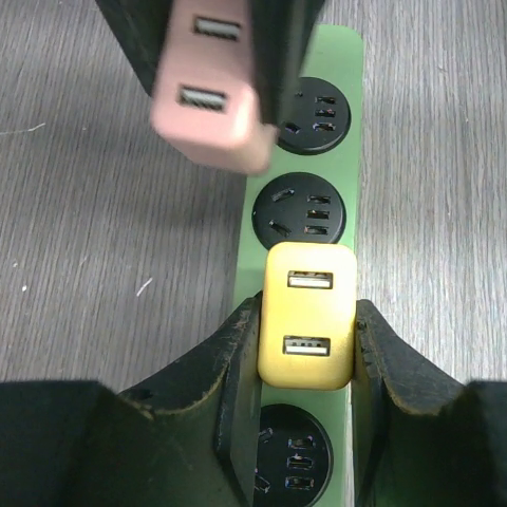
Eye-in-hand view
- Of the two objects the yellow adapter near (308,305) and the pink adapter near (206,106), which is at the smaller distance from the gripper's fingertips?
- the yellow adapter
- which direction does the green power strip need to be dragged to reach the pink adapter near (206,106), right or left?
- left
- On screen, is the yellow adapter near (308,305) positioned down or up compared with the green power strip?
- down
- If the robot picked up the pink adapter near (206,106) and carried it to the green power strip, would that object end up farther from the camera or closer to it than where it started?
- farther
